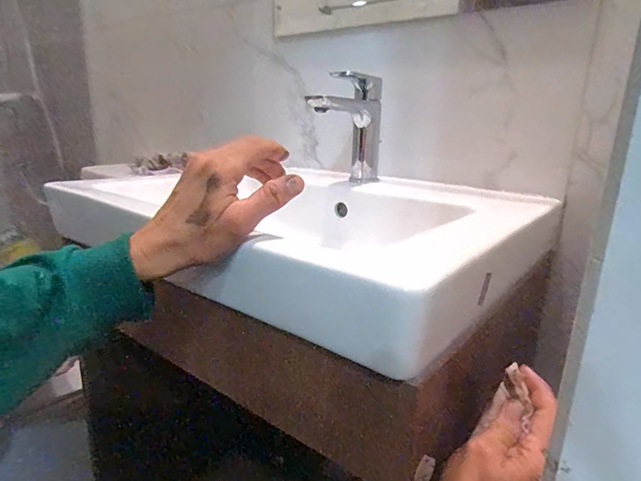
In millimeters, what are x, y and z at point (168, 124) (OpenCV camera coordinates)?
(-395, -301, 1110)

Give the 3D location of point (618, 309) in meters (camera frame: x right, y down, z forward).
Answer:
(0.058, 0.013, 0.083)

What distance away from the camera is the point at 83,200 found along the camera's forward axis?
1.845ft

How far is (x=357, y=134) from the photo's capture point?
65.0cm

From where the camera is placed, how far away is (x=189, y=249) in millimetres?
320

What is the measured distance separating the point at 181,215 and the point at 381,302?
16.6 centimetres

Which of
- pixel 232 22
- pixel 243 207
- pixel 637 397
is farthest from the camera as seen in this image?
pixel 232 22

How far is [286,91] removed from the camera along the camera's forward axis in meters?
0.865

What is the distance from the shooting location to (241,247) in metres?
0.331

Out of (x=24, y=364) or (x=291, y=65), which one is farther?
(x=291, y=65)

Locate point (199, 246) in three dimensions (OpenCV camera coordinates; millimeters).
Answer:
(-91, 4, 321)

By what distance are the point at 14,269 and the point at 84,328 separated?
6.7 cm

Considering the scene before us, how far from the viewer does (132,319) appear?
1.183 feet

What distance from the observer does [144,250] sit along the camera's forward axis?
318mm

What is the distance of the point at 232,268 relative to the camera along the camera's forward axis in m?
0.347

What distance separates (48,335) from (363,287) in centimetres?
25.2

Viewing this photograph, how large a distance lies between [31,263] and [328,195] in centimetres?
41.4

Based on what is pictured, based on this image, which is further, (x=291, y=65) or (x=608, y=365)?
(x=291, y=65)

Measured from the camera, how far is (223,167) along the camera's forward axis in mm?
316

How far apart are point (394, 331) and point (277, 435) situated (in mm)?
627

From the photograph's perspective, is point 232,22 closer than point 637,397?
No

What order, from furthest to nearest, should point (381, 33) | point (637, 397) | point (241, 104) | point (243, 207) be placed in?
point (241, 104)
point (381, 33)
point (243, 207)
point (637, 397)

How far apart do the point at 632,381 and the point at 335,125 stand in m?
0.758
